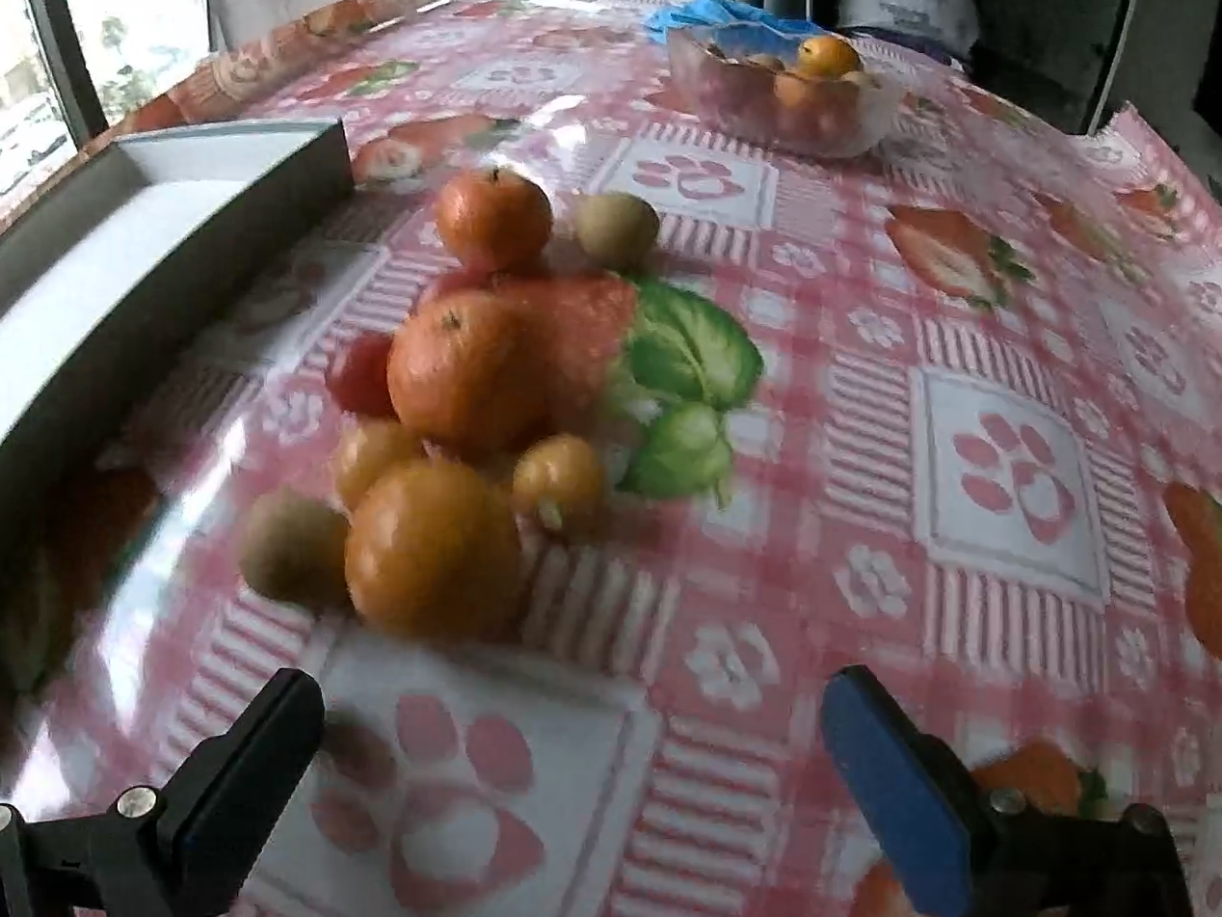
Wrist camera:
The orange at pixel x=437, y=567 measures 3 cm across.
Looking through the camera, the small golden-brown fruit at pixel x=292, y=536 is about 11 cm away.
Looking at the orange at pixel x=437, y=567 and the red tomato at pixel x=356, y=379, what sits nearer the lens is the orange.
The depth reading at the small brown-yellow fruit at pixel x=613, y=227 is 17 cm.
